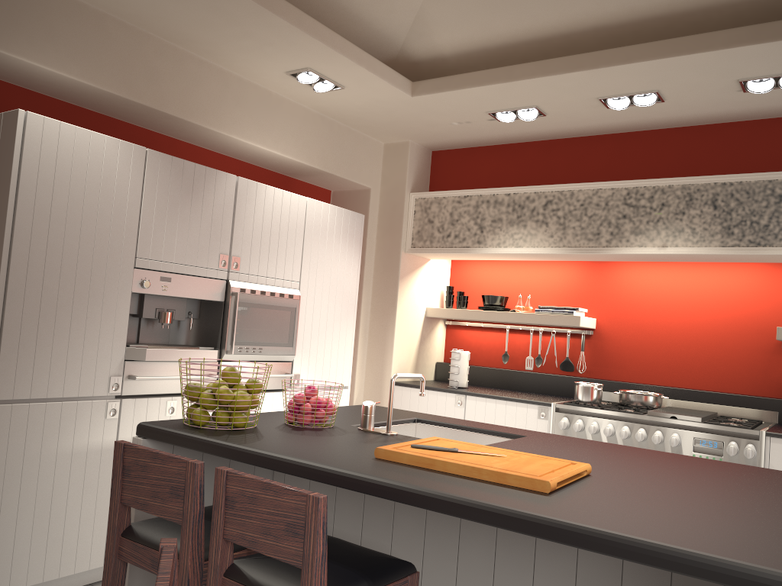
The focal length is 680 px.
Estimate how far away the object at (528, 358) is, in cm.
572.3
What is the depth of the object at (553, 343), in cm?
556.4
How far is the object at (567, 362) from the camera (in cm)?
549.9
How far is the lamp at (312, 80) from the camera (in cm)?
439.1
